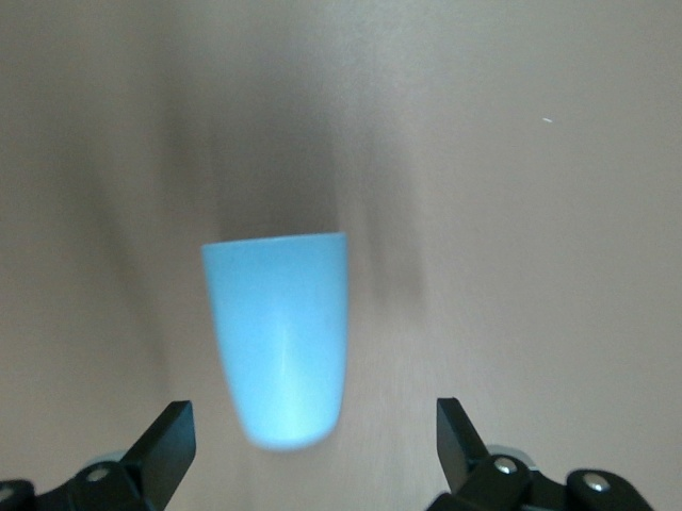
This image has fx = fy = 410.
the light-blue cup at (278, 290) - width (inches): 2.5
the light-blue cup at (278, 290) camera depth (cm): 18.3
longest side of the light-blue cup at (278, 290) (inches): 4.0
